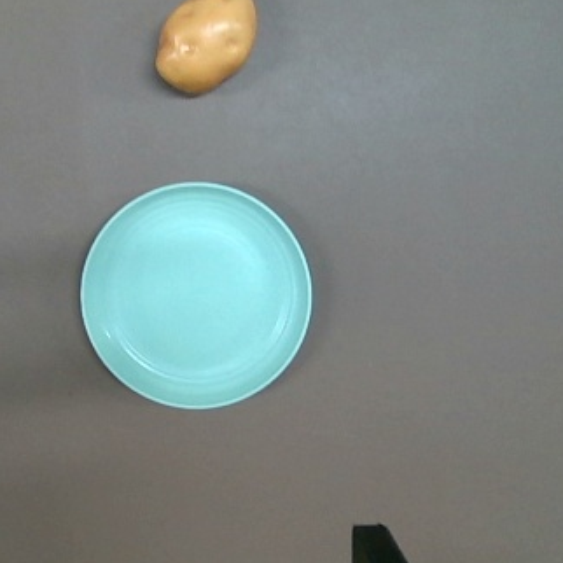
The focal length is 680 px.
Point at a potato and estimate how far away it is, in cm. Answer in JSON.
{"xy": [207, 37], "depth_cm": 51.6}
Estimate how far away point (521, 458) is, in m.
0.621
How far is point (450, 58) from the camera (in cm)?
56.1
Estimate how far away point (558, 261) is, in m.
0.589
